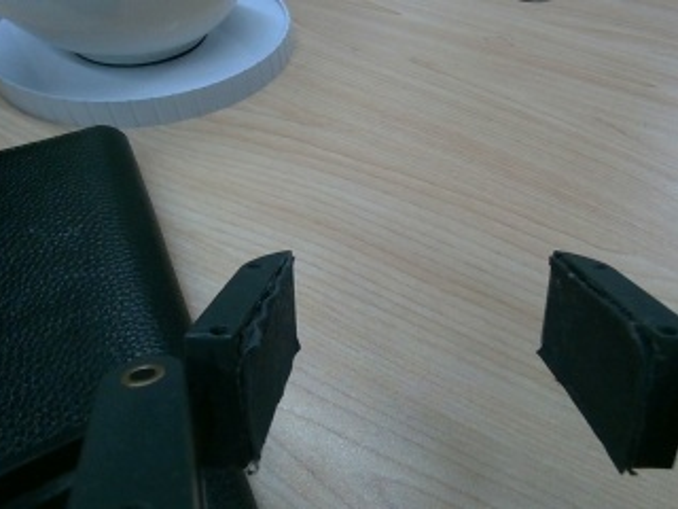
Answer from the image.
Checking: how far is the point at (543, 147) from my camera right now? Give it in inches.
8.9 in
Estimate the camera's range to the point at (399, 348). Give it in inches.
6.2 in
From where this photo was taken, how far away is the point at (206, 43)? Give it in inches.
10.5 in
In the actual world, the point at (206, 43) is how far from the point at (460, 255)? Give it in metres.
0.191 m
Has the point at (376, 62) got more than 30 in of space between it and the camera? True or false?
false
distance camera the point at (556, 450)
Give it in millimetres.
135 mm
